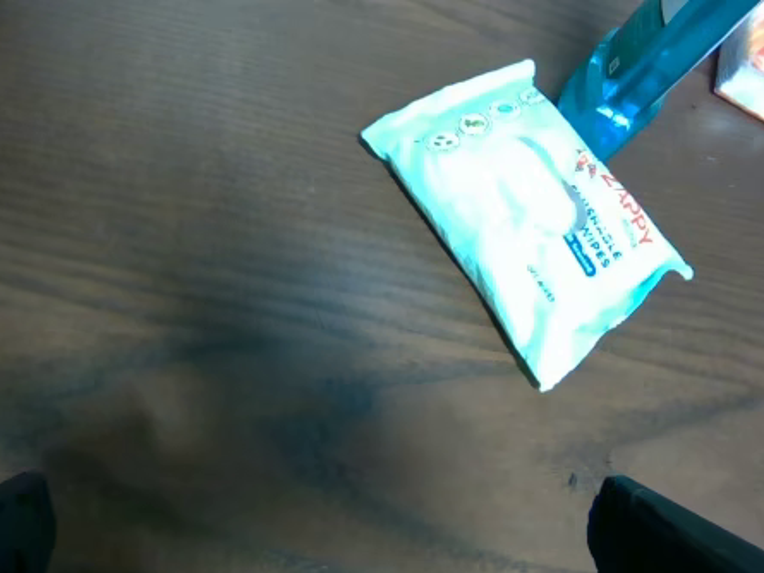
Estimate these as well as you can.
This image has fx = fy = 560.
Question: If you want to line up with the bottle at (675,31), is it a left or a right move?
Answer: Right

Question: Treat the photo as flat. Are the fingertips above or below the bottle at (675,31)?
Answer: Below

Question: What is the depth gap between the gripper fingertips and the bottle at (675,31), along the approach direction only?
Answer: About 17.0 centimeters

